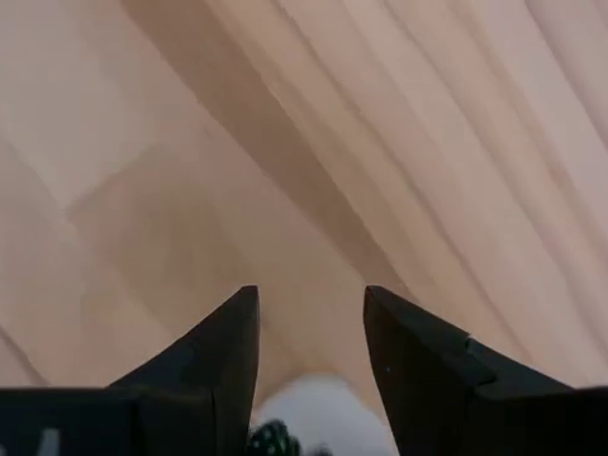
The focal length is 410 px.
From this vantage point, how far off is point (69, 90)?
Approx. 15.0 centimeters.

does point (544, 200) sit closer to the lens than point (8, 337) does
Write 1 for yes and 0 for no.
0

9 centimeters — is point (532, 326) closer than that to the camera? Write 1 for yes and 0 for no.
0

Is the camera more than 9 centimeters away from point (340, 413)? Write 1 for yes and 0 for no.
1

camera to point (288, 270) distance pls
Approx. 17.0 centimeters.

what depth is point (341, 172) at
Approx. 17.3 centimeters.

